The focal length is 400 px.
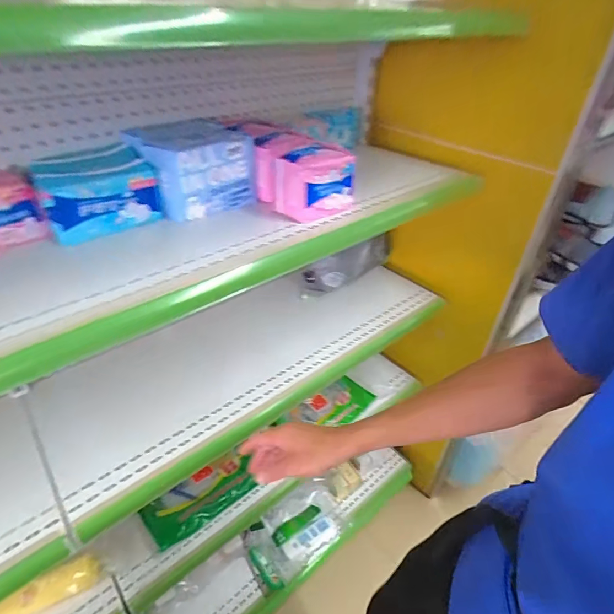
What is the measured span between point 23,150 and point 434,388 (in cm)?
67.8

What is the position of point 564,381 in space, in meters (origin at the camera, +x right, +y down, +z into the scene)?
(0.275, 0.079, 0.427)

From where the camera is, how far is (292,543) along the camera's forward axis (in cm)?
117.3

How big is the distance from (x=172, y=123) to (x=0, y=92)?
0.244m

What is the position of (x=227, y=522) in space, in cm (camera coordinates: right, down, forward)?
(-17.8, 48.2, 89.4)

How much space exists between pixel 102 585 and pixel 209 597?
434 mm

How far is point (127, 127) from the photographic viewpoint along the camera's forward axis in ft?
2.210

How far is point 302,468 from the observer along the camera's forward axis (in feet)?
1.659

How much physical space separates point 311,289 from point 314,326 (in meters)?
0.106

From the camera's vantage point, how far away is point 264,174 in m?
0.668

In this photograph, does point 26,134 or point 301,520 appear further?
point 301,520

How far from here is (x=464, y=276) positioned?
1235 millimetres

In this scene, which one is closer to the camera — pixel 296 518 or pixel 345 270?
pixel 345 270

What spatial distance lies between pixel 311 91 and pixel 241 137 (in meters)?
0.344

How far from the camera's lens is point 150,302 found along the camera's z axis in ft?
1.553

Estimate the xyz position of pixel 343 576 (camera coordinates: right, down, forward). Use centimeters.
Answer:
(12.1, 88.7, 131.4)

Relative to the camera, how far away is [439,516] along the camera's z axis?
4.429ft

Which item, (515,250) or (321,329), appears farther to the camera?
(515,250)

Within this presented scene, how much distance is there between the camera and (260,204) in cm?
69.4

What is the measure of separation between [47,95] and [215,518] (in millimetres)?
846

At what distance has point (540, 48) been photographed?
60.5cm

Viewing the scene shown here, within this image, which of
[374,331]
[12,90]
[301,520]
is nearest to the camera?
[12,90]

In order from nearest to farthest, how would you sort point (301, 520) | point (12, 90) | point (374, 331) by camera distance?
point (12, 90), point (374, 331), point (301, 520)
